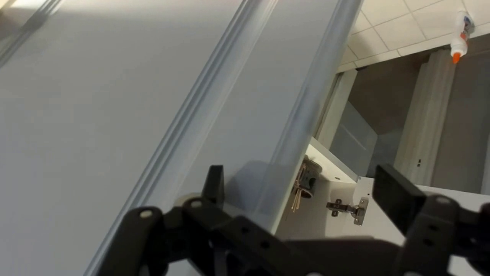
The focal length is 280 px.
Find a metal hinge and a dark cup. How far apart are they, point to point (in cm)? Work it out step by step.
Metal hinge: pixel (352, 210), depth ≈ 66.1 cm
Dark cup: pixel (308, 178), depth ≈ 67.5 cm
Difference in the image plane ≈ 12.5 cm
Depth difference = 67.5 - 66.1 = 1.4 cm
Total distance = √(difference in the image plane² + depth difference²) = √(12.5² + 1.4²) = 12.6 cm
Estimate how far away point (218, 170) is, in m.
0.148
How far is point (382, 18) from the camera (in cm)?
82.0
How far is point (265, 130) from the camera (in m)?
0.166
